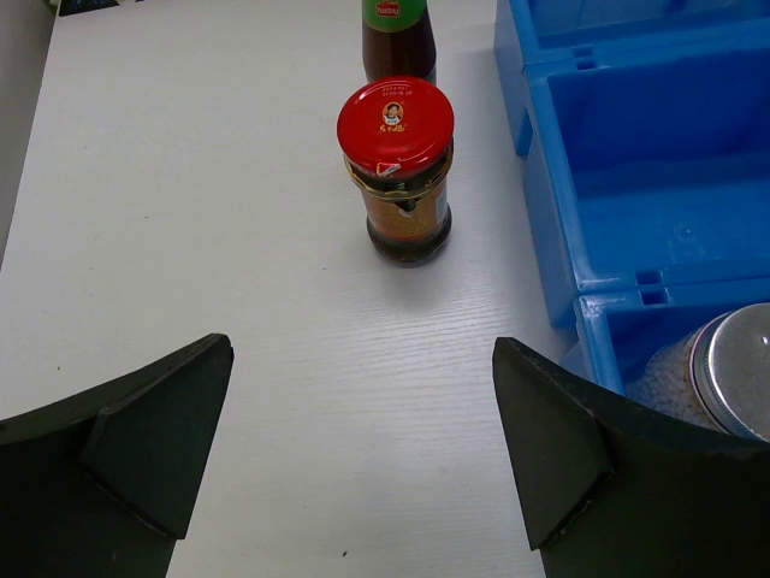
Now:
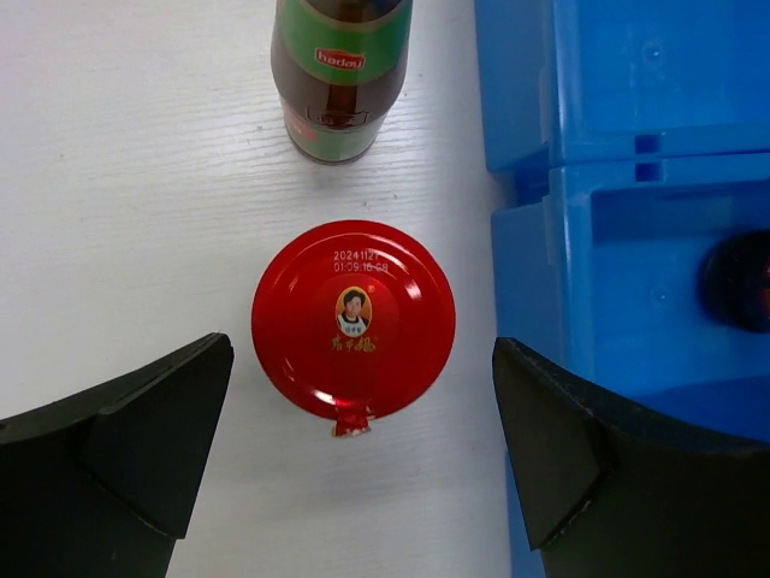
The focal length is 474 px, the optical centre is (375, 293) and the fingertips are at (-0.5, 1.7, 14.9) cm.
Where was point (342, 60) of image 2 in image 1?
[388, 9]
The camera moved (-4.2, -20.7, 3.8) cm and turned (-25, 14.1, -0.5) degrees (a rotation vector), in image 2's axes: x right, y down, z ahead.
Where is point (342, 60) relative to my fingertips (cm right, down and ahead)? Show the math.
In image 1: (388, 9)
Lens distortion: small
Without the rotation = (388, 9) rotated by (25, -14.1, 0.5) degrees = (247, -428)
Disparity in y = -428 - 60 = -488 px
Pixels from centre = -428 - 293 = -721 px
Depth = (focal length * move down - pixels from centre * move ahead) / disparity = (474 * (-20.7) - (-721) * 3.8) / (-488) = (-9811.8 - (-2739.8)) / (-488) = -7072 / (-488) = 14.5 cm
Right of the camera = (x - centre x) * depth / focal length = (342 - 375) * 14.5 / 474 = -1.0 cm
Down from the camera = (y - centre y) * depth / focal length = (60 - 293) * 14.5 / 474 = -7.1 cm
From the fingertips = (right, down, depth) - fingertips = (-1.0, -7.1, 14.5) - (-0.5, 1.7, 14.9) = (-0.5, -8.8, -0.4) cm
Between the fingers? no
